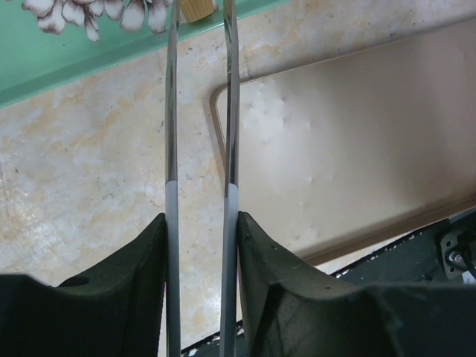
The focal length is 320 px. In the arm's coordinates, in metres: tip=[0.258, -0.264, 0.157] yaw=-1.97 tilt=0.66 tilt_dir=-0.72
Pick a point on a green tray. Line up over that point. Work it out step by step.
Green tray: at (8, 61)
Spot straight below the gripper: (166, 162)
Gap right in the picture: about -0.112 m
Gap up in the picture: about 0.081 m
Picture right, in the arm's axes = (cos(yaw), sin(yaw)) = (cos(-1.97), sin(-1.97)) = (-0.389, -0.921)
Picture up, in the arm's axes = (-sin(yaw), cos(yaw)) = (0.921, -0.389)
Move = gap right * picture right + gap up * picture up = -0.112 * (-0.389, -0.921) + 0.081 * (0.921, -0.389) = (0.118, 0.072) m
Target = tip + move = (0.258, -0.264) + (0.118, 0.072) = (0.376, -0.192) m
Length of the move = sqrt(0.118^2 + 0.072^2) = 0.138 m
Already lined up (within 0.02 m)? 0.138 >= 0.02, so no
